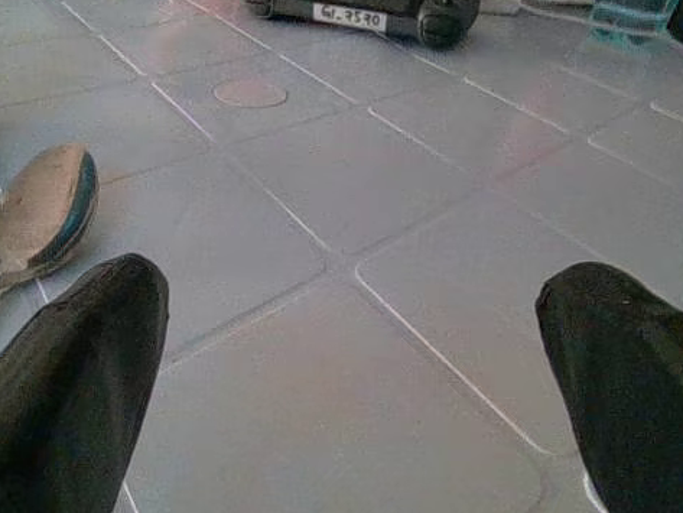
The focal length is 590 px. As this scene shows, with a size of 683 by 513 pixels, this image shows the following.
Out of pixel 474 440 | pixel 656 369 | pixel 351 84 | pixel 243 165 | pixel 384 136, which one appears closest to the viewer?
pixel 656 369

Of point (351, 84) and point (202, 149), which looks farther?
point (351, 84)

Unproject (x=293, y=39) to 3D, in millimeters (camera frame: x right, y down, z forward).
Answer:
(-37, -166, 446)

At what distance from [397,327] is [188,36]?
32.3 cm

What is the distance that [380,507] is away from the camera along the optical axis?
0.497ft

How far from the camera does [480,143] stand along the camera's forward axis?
0.33 m

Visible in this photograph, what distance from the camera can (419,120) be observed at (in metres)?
0.35

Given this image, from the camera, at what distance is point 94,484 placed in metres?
0.07

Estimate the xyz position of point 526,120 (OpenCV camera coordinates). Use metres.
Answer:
(0.113, -0.084, 0.366)

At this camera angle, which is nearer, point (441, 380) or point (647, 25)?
point (441, 380)

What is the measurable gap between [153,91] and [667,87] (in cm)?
37.3

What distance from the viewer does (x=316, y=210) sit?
256 millimetres

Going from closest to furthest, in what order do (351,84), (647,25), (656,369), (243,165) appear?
(656,369) < (243,165) < (351,84) < (647,25)

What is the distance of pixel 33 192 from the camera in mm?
209

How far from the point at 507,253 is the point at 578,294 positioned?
0.534 ft

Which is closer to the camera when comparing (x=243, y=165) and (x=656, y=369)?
(x=656, y=369)

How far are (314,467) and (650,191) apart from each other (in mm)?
246

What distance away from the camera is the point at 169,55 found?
39.2cm

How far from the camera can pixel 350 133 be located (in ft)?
1.05

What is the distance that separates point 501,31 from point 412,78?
16.7 centimetres

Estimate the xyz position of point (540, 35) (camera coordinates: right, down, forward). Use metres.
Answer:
(0.175, -0.195, 0.524)

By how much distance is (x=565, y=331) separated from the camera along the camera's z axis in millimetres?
95

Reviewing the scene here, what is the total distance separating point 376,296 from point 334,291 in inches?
0.62
